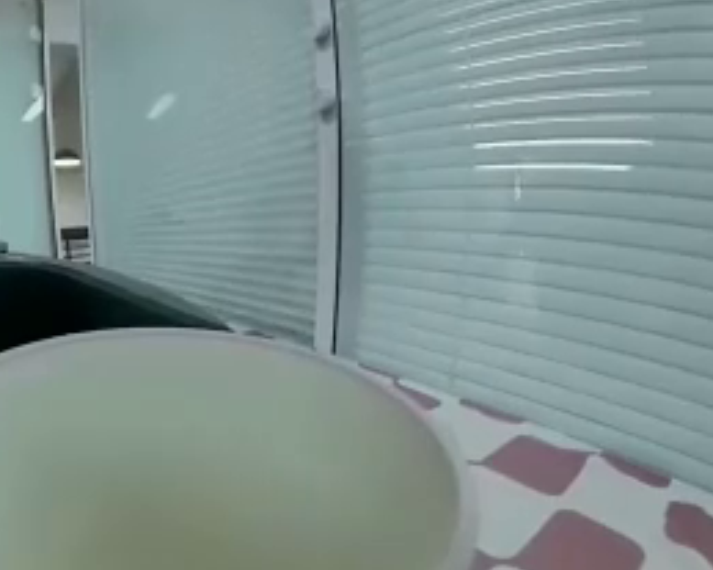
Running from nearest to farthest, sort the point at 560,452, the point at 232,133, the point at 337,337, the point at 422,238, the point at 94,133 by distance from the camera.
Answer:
the point at 560,452
the point at 422,238
the point at 337,337
the point at 232,133
the point at 94,133

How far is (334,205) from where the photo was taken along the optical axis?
0.56 metres

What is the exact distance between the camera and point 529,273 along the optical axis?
0.44m

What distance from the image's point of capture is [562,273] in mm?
420

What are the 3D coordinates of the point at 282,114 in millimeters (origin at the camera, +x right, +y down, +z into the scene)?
(-98, -257, 625)

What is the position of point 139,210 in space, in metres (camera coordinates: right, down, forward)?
(-0.550, -0.217, 1.004)

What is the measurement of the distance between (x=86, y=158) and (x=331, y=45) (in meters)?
1.17

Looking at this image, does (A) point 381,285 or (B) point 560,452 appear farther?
(A) point 381,285

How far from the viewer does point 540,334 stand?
43.4 cm

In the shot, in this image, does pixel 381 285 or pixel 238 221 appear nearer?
pixel 381 285

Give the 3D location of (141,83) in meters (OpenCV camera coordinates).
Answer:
(-0.489, -0.531, 0.932)

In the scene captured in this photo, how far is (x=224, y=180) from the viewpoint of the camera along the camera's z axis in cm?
73.7

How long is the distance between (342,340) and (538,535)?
1.215 ft

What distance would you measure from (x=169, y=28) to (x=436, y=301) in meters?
0.81

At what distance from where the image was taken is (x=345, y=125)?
1.832ft

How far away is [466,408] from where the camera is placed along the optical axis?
44.0cm

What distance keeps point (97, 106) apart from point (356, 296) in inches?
45.83

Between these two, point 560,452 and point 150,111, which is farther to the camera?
point 150,111

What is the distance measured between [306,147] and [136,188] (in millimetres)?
644

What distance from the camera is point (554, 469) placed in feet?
1.10

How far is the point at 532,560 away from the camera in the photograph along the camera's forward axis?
0.739 feet

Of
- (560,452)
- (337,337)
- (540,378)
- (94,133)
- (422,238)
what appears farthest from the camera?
(94,133)

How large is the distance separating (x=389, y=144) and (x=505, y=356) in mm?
272
